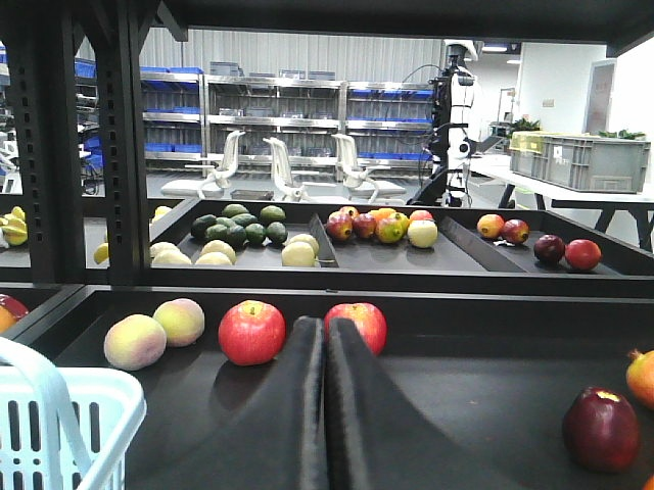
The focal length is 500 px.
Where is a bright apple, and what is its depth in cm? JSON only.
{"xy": [252, 327], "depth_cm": 71.5}
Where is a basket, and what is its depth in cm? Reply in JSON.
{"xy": [42, 395], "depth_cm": 26.1}
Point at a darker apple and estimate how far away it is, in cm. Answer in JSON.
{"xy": [582, 252], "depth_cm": 120.5}
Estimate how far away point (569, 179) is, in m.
2.16
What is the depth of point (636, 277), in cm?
98.2
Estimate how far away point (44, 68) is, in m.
0.81
